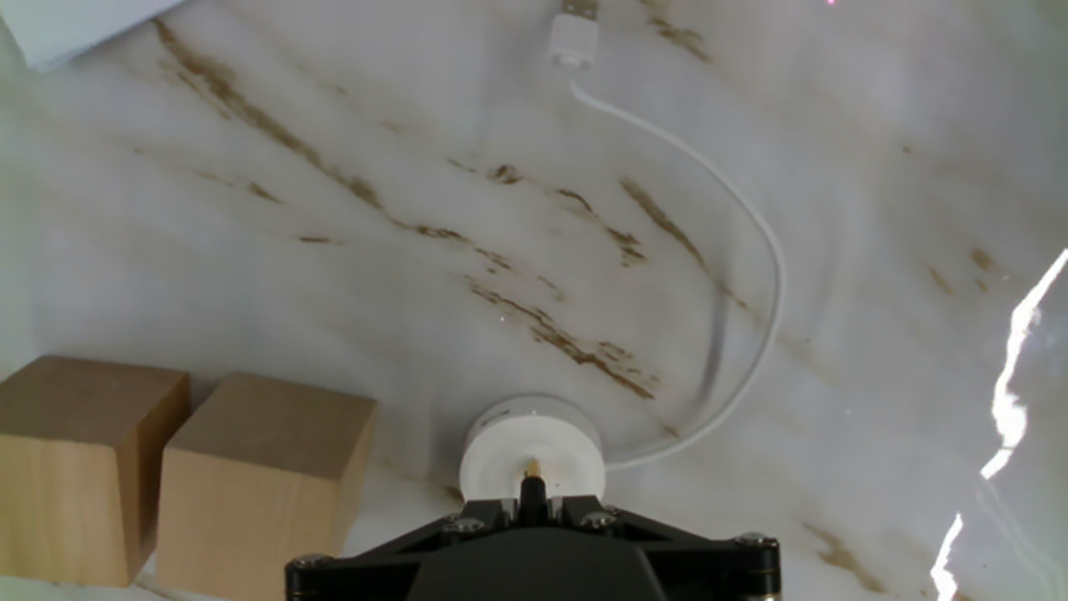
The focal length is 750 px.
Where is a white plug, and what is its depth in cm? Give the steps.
Location: (573, 40)
Endpoints: (551, 30), (597, 36)
Span in the image = sqrt((597 - 551)^2 + (36 - 30)^2) = 46 px
Actual span ≈ 1.6 cm
Depth = focal length * actual span / span in the image = 750 * 1.6 / 46 = 26.1 cm
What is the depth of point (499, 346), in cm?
30.4
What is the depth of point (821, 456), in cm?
32.2
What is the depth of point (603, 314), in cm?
29.9
